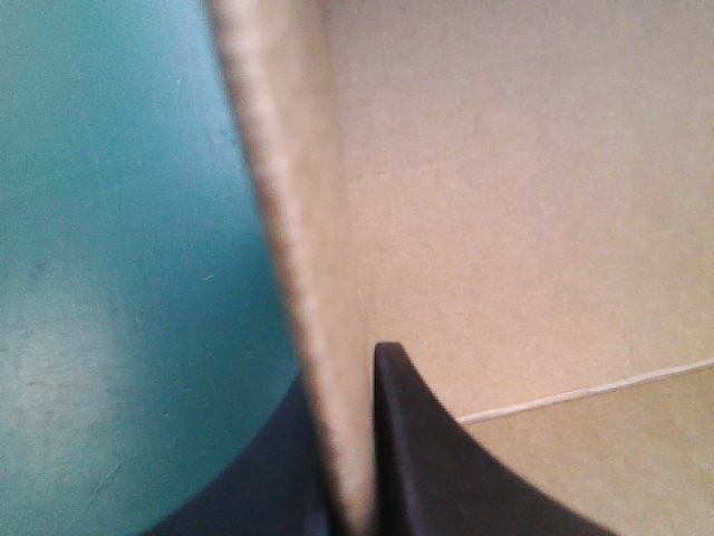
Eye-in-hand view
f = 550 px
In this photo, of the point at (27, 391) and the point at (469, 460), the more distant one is the point at (27, 391).
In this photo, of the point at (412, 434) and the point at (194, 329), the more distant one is the point at (194, 329).
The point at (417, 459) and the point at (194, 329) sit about 17.6 centimeters from each other.
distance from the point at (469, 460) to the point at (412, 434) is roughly 1.0 centimeters
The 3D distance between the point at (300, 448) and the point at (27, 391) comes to 19.7 centimeters.
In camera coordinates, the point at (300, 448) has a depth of 7.8 centimeters.
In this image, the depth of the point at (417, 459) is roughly 7.4 centimeters.
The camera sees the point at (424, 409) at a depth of 8.8 centimeters.
